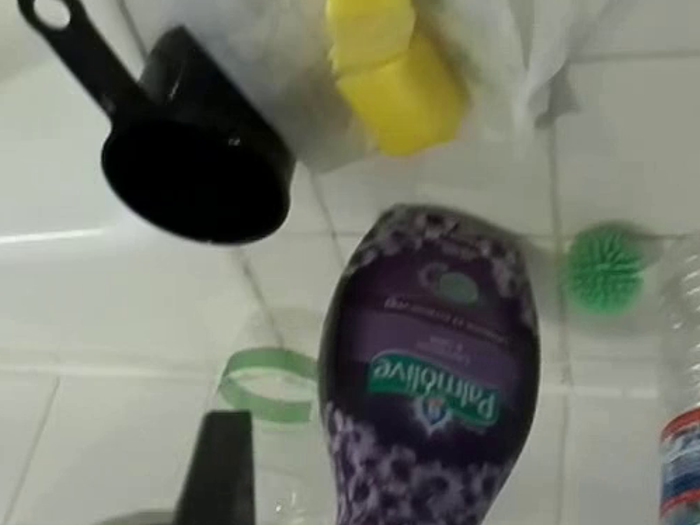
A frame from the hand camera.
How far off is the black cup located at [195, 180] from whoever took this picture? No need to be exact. about 42 cm
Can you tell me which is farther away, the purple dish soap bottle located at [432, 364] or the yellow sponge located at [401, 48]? the purple dish soap bottle
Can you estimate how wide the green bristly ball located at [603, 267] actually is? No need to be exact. about 4 cm
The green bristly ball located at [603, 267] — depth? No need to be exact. about 46 cm
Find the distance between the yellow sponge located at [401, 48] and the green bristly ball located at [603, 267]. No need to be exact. about 16 cm
